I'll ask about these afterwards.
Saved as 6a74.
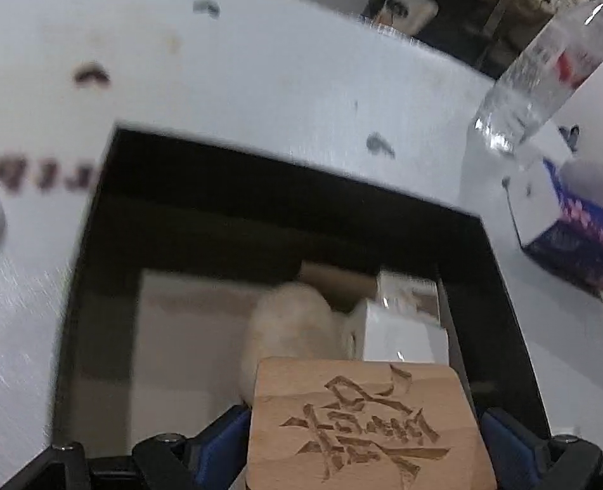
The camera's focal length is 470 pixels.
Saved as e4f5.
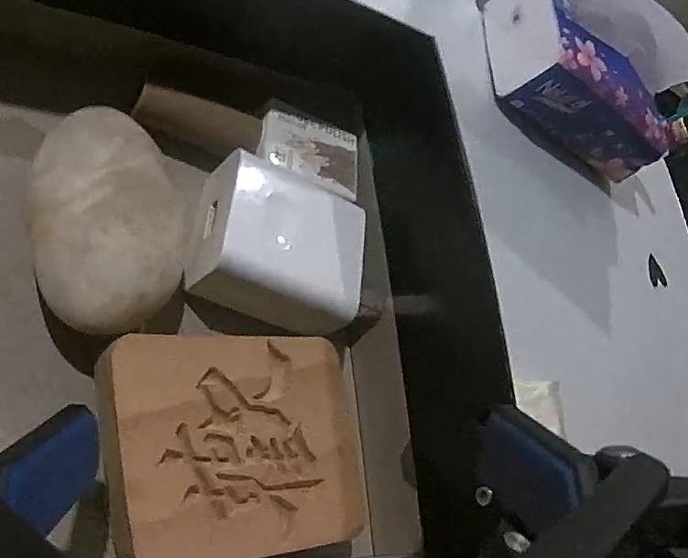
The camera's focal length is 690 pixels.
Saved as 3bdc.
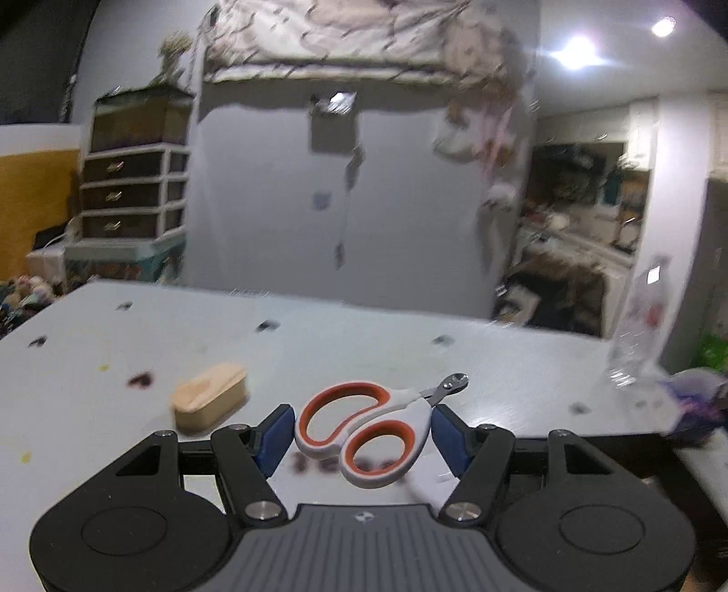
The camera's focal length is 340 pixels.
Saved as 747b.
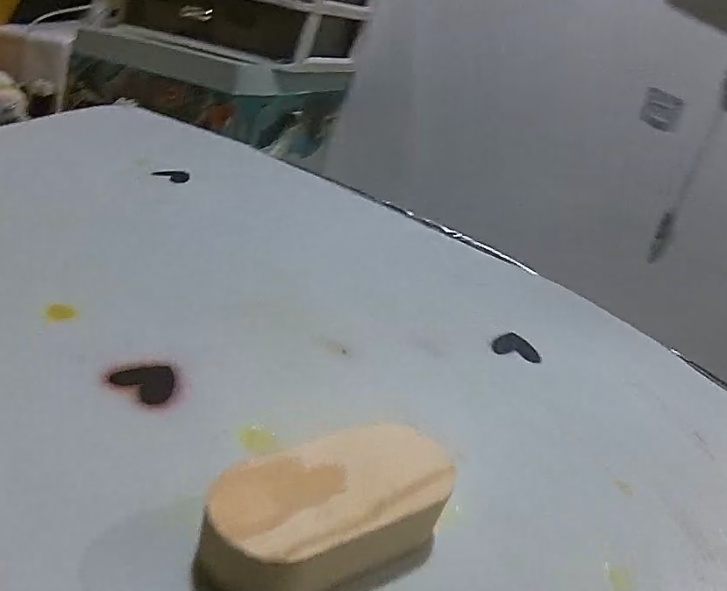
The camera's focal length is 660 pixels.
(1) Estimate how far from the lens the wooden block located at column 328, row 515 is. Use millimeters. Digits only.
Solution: 183
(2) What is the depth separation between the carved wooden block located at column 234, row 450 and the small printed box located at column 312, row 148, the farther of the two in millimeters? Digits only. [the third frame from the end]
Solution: 58
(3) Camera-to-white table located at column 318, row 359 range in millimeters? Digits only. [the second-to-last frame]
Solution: 405
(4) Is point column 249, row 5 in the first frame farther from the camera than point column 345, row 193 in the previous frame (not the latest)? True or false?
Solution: False.
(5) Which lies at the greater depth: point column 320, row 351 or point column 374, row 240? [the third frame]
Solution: point column 374, row 240
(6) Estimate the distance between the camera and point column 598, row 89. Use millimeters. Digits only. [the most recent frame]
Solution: 899
